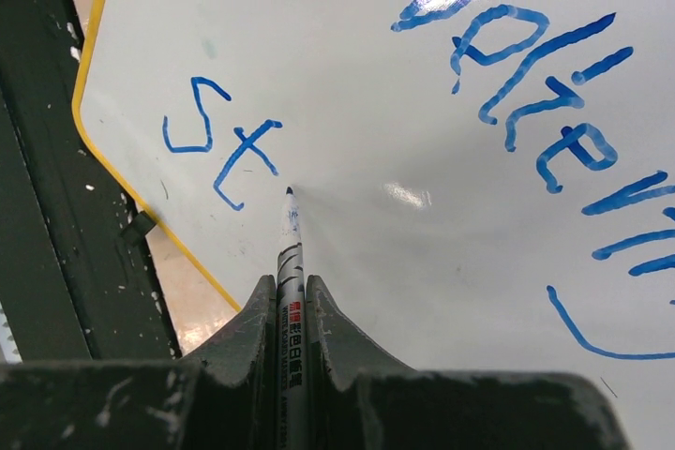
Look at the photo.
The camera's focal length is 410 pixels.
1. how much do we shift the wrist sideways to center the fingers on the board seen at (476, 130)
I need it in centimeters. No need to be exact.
6 to the right
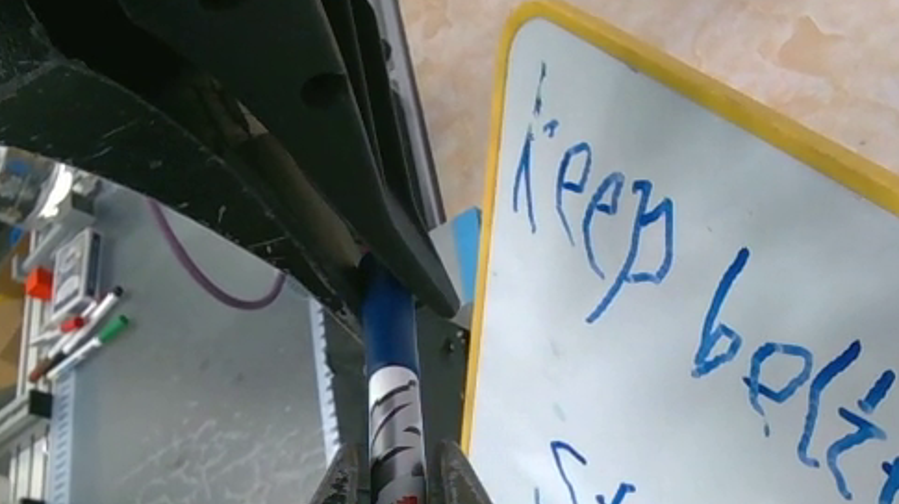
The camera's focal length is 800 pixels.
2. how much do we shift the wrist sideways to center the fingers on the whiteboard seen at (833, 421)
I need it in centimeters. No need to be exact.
11 to the right
